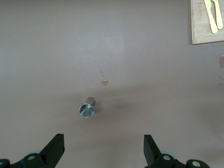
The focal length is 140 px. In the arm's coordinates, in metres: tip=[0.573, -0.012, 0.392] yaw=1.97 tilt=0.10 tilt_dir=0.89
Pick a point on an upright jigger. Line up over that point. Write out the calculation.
Upright jigger: pixel (87, 109)
Where the gripper would land: (105, 83)
Gap right in the image ≈ -0.065 m
Gap up in the image ≈ -0.072 m
Image right, in the arm's axes = (cos(yaw), sin(yaw)) = (cos(1.97), sin(1.97)) = (-0.389, 0.921)
Image up, in the arm's axes = (-sin(yaw), cos(yaw)) = (-0.921, -0.389)
Move = gap right × image right + gap up × image up = -0.065 × (-0.389, 0.921) + (-0.072) × (-0.921, -0.389) = (0.092, -0.032) m
New position = tip + move = (0.573, -0.012) + (0.092, -0.032) = (0.665, -0.044) m
Distance to move = √(0.092² + (-0.032)²) = 0.097 m
Lined up before the move (within 0.02 m)? 0.097 ≥ 0.02, so no
